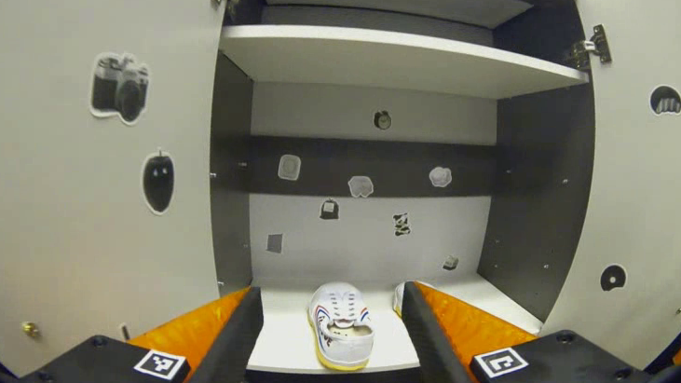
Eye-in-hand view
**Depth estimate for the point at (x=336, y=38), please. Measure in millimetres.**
~289 millimetres.

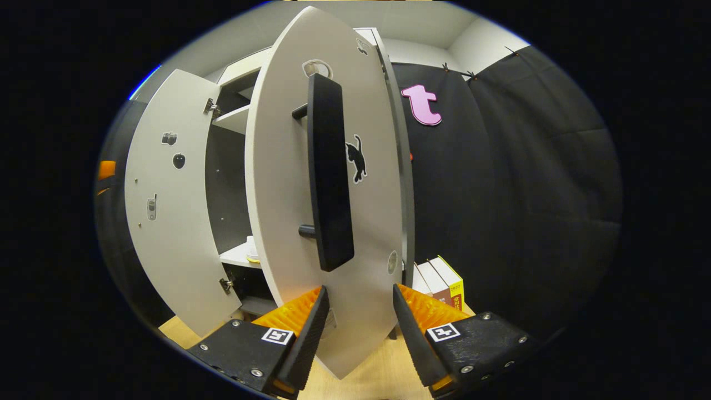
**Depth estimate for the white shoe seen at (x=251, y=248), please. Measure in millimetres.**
~342 millimetres.

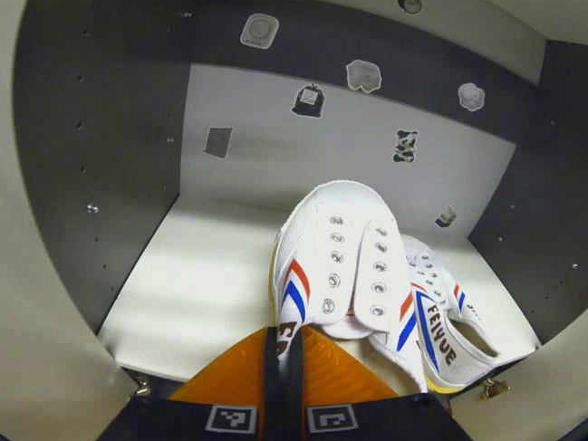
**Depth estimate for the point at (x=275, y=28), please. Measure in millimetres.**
~269 millimetres.

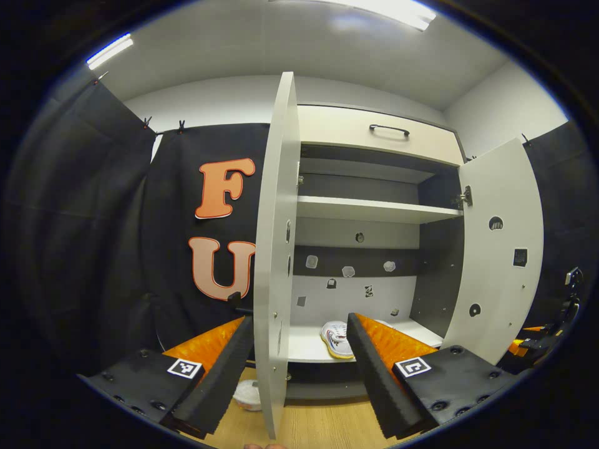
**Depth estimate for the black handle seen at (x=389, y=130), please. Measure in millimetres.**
~485 millimetres.

